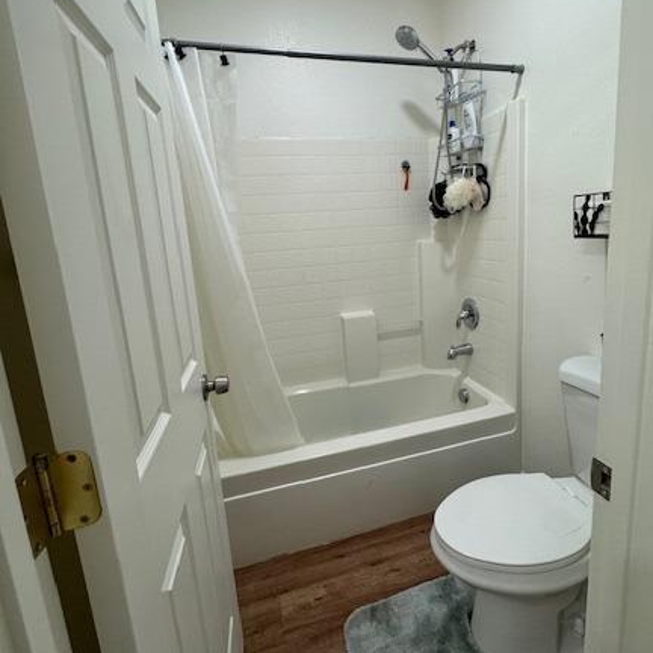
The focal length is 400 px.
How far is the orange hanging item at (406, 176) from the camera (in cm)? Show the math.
Opposite edges: (406, 160), (406, 191)
True size: about 17.8 cm
Size in the image = 191 - 160 = 31 px
Depth = focal length * true size / size in the image = 400 * 17.8 / 31 = 229.7 cm
